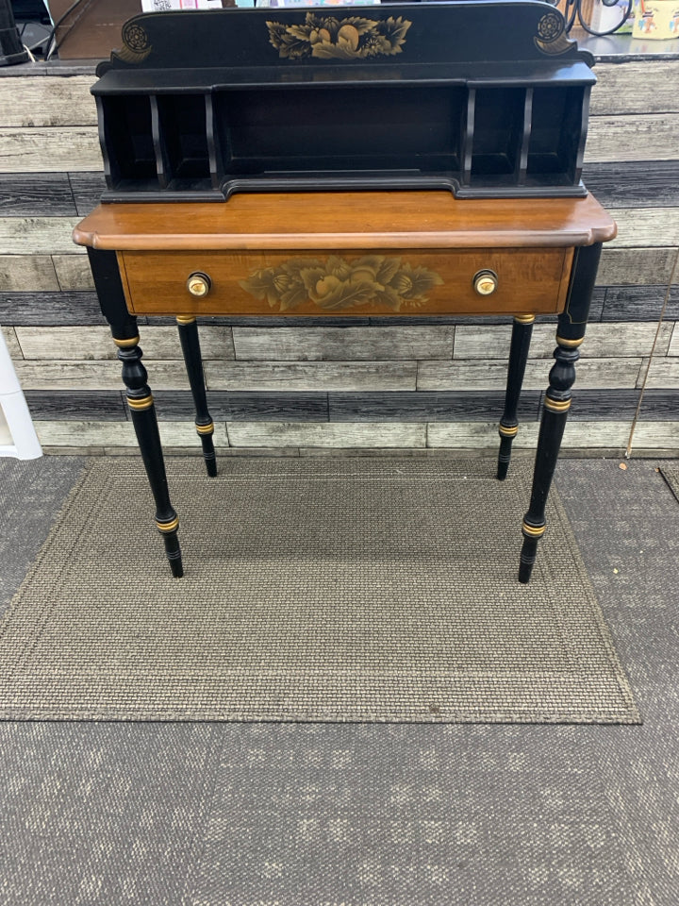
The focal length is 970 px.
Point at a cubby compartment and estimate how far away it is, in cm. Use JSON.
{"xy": [341, 130], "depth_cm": 164.0}
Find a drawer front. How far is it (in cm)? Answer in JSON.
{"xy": [349, 282], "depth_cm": 148.1}
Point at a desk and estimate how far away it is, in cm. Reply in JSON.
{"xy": [349, 285], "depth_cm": 148.3}
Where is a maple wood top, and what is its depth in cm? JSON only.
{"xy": [349, 221], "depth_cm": 145.2}
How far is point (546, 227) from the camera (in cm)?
143.0
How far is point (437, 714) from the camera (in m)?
1.60
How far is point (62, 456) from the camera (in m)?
2.25
